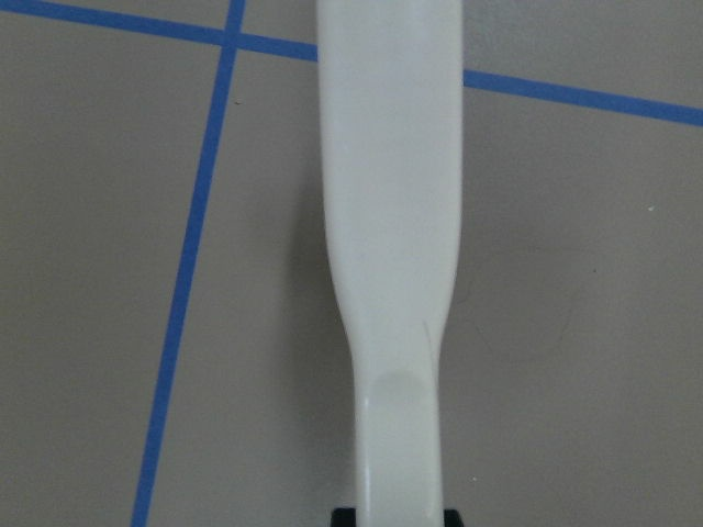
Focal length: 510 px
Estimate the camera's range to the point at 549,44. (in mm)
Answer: 306 millimeters
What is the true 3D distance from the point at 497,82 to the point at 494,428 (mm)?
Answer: 210 millimeters
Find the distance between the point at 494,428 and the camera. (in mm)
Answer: 310 millimeters
